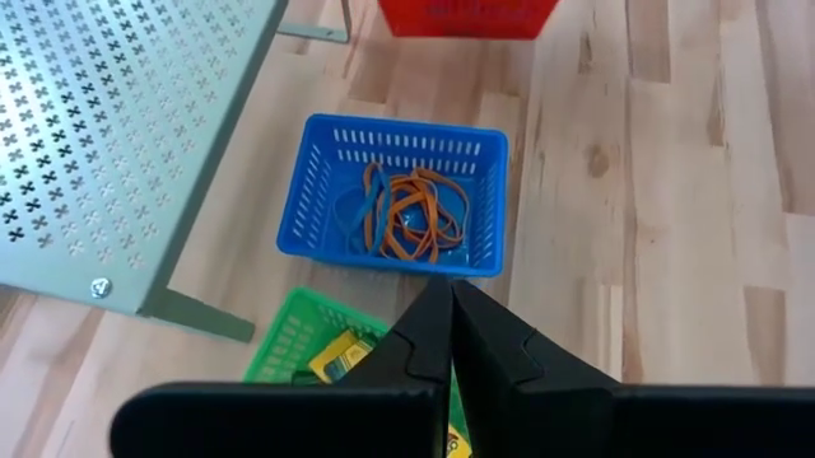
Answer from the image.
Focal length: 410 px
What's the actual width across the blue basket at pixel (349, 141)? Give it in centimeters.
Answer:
15.3 cm.
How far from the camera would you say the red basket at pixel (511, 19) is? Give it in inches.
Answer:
15.5 in.
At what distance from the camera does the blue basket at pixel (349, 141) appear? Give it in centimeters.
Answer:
33.2 cm.
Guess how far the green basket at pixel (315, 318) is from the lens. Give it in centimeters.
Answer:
29.4 cm.
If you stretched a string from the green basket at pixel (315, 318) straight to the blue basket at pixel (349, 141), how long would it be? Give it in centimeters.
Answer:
14.1 cm.
